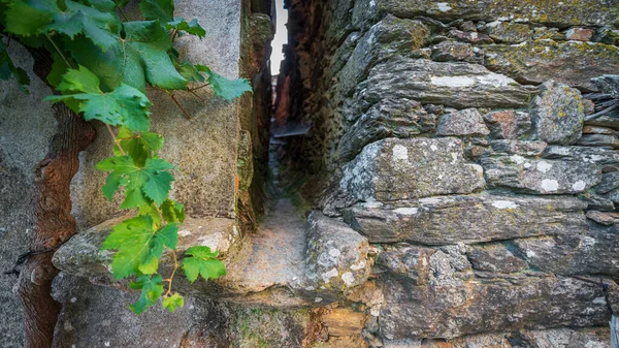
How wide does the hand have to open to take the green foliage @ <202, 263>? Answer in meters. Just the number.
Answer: 0.073
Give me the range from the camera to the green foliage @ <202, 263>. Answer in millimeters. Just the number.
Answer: 563
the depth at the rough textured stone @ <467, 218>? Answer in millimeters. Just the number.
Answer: 691
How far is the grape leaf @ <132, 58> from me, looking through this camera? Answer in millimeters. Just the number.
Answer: 571
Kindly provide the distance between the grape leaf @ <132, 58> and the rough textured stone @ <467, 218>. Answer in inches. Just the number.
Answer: 28.3
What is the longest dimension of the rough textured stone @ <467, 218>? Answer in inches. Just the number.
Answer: 19.6
